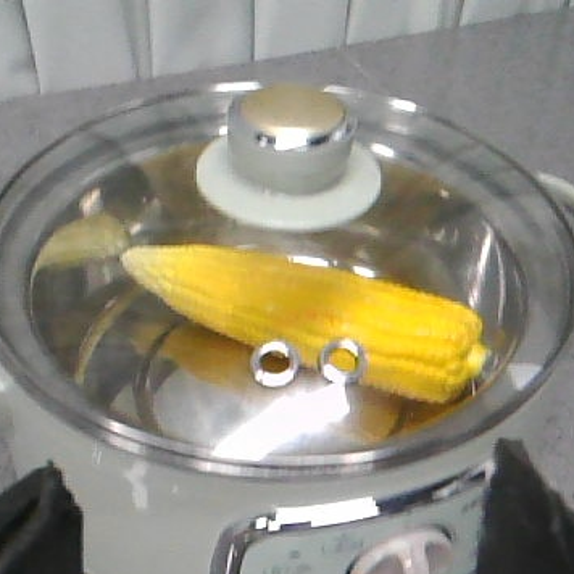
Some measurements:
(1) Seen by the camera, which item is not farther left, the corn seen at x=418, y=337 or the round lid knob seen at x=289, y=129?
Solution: the corn
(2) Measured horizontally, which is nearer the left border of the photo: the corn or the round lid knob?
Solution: the round lid knob
